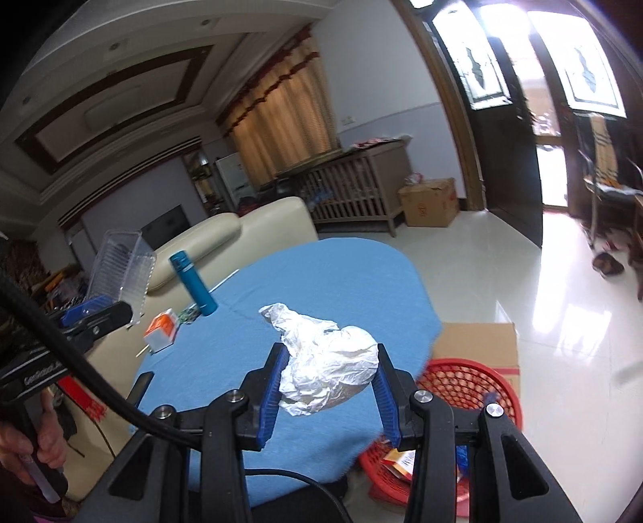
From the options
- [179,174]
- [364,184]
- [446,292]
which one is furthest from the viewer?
[179,174]

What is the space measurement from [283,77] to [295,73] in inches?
8.71

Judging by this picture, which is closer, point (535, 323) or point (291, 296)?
point (291, 296)

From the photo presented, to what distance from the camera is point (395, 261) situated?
58.0 cm

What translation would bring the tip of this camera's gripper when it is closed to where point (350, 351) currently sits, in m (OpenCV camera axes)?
(0.009, -0.010, -0.035)

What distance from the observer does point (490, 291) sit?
3.809ft

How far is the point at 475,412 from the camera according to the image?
65 millimetres

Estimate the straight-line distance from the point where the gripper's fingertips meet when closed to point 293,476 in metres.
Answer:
0.230

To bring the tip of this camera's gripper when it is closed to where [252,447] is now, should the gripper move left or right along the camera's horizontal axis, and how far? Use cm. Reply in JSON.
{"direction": "left", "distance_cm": 2.3}

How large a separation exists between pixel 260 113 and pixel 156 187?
2.285 m

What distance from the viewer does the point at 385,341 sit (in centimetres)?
37.6

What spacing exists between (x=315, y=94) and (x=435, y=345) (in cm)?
305.0

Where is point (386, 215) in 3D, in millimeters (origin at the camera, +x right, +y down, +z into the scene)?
(549, -609, 2111)

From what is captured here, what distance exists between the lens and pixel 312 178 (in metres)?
2.464

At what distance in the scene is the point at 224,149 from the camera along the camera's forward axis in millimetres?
4188

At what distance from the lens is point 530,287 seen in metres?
1.031

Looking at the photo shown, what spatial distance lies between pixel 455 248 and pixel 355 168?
1100 millimetres

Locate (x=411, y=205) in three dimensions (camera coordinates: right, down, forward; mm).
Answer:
(780, -710, 2078)

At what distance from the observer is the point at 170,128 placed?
3162 millimetres

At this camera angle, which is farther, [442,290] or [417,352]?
[442,290]

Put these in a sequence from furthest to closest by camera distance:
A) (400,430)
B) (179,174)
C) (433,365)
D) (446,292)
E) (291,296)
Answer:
(179,174)
(446,292)
(291,296)
(433,365)
(400,430)

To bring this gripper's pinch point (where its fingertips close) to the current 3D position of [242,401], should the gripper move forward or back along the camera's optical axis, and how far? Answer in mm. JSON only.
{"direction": "back", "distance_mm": 60}

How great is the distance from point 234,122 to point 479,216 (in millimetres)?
4215

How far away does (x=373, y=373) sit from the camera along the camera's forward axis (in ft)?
0.310

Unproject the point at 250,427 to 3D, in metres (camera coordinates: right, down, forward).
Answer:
(-0.022, 0.043, 0.062)

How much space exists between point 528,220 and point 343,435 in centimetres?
188.6

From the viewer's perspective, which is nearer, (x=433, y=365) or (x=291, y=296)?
(x=433, y=365)
